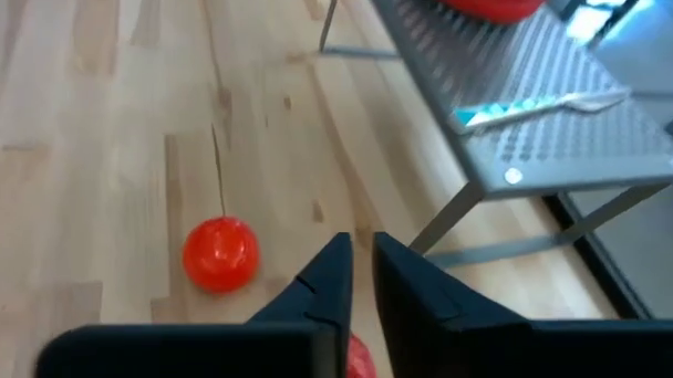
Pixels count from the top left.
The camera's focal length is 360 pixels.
1. From this vantage point, how far off is the surface at column 624, row 65, in inches? Roughly is fine. Format: JSON
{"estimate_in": 116}
2. Please give distance of the surface at column 317, row 202 from the surface at column 399, row 211. Answer in inches. Roughly is fine. Format: JSON
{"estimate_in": 3}
3. Estimate the true distance between the surface at column 442, row 52 and the surface at column 417, row 302. Answer in inches. Roughly is fine. Format: JSON
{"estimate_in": 10}
4. Tell me which of the surface at column 399, row 211 and the surface at column 523, row 185 sits nearer to the lens. Format: JSON
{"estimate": "surface at column 523, row 185"}
